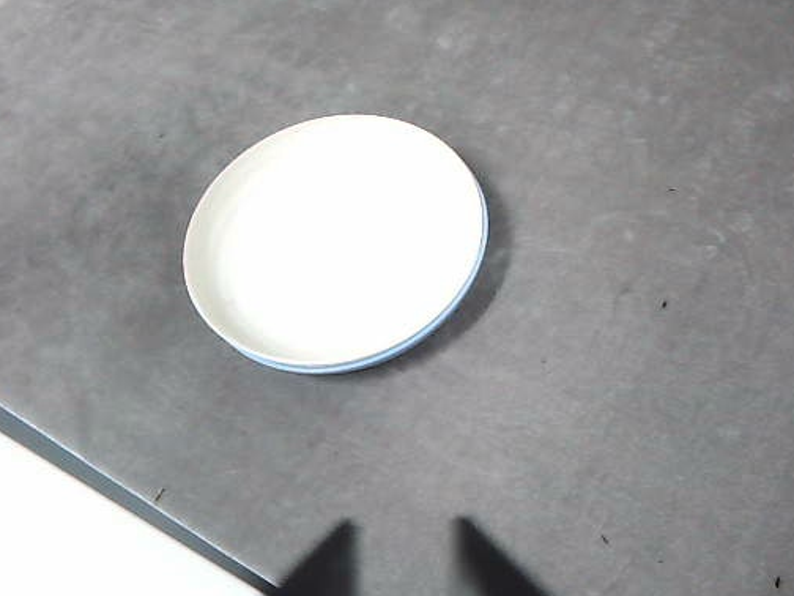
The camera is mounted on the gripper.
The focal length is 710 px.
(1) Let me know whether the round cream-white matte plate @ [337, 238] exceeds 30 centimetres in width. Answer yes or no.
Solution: No.
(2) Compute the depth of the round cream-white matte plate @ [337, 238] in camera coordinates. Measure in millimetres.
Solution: Around 493 millimetres.
